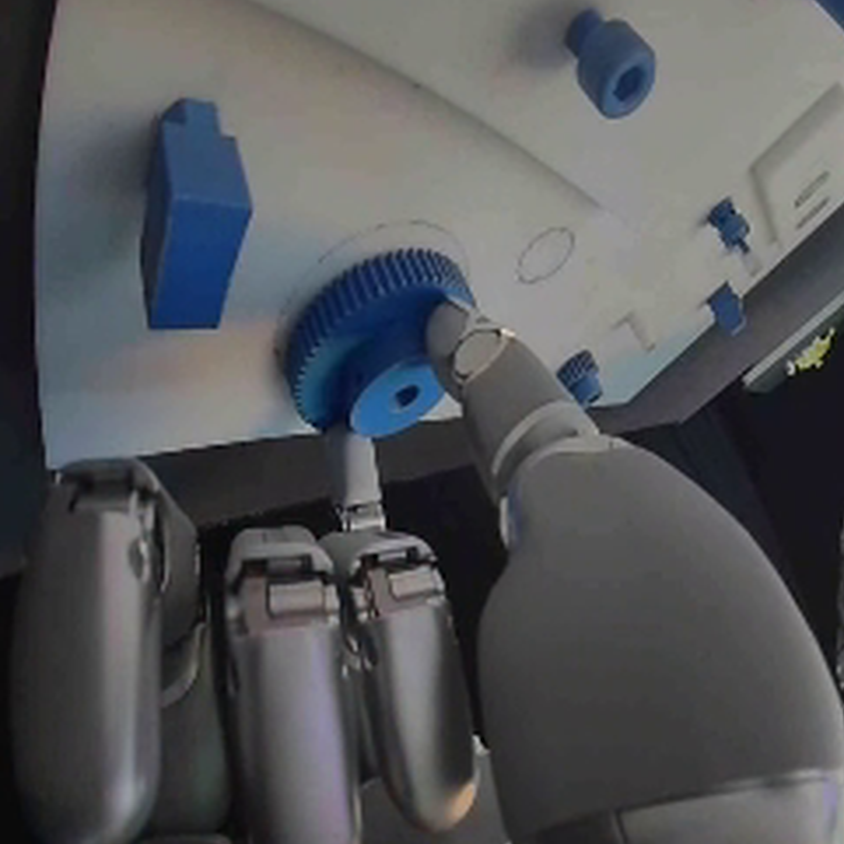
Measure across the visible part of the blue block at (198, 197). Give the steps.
Real span ≈ 3.0 cm
Endpoints: (183, 327), (210, 105)
Span in the image = √((210 − 183)² + (327 − 105)²) = 224 px
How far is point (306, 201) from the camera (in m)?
0.091
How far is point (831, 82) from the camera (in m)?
0.136
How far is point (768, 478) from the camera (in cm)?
251.4
